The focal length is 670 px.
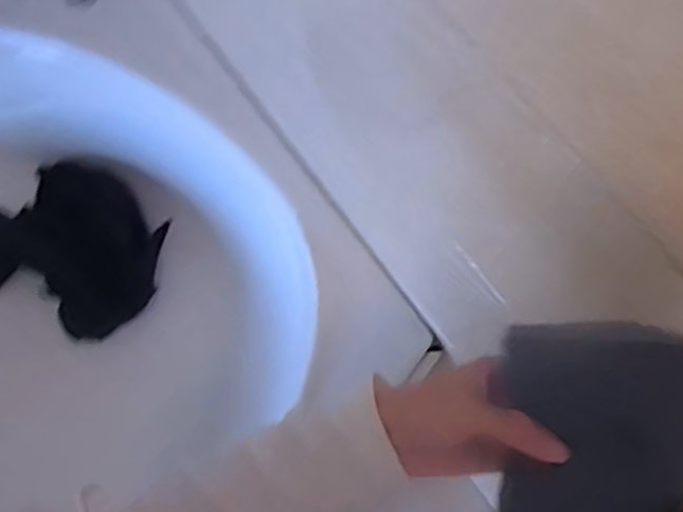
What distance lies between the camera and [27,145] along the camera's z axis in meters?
1.337

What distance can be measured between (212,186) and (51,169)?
1.131ft

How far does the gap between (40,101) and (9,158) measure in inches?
5.84

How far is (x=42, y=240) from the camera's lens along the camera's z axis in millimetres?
1425

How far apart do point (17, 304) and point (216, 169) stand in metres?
0.510

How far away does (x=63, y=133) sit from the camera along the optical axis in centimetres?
133.5

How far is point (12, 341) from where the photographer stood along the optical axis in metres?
1.402

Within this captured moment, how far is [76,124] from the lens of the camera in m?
1.323

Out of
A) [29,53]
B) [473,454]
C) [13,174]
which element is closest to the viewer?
[473,454]

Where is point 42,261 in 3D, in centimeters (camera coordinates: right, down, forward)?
(-63.5, 1.2, 141.9)

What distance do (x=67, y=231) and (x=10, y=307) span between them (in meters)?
0.199

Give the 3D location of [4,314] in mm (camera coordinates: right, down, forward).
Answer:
(-713, 124, 1410)

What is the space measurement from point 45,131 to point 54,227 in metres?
0.217

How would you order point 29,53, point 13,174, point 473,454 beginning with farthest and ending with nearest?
point 13,174 > point 29,53 > point 473,454

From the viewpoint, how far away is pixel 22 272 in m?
1.420

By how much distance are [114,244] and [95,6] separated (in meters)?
0.481

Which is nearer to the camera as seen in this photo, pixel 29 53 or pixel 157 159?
pixel 29 53

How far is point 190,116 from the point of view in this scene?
1337 mm

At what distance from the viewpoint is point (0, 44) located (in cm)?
122.0

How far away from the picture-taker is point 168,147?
1.359m

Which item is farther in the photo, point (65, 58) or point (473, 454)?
point (65, 58)

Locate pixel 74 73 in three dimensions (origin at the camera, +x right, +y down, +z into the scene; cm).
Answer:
(-50.1, -34.2, 125.2)
